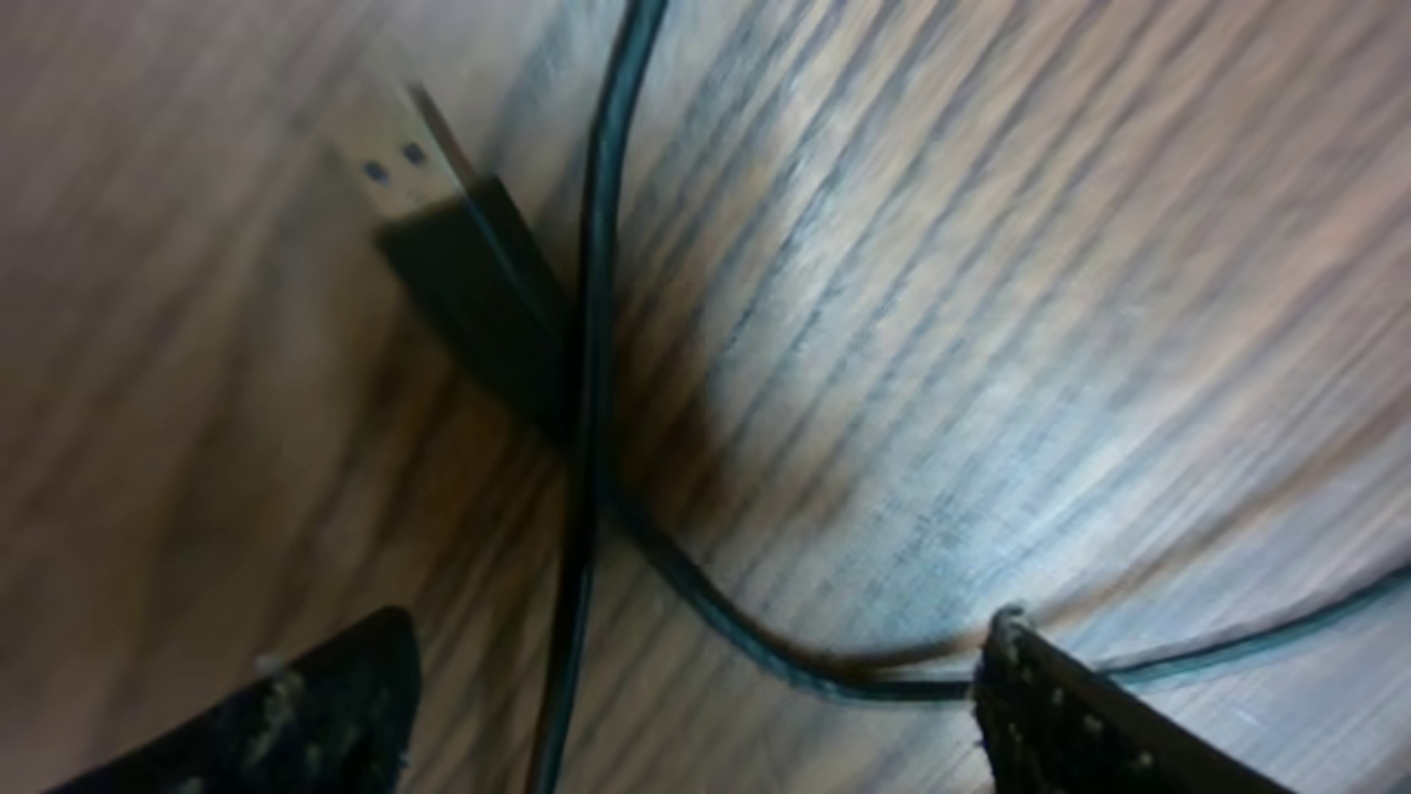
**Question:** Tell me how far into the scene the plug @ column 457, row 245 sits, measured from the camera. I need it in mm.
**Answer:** 97 mm.

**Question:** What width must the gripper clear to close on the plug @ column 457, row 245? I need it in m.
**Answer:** 0.019 m.

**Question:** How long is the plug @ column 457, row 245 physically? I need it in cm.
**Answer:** 5.1 cm.

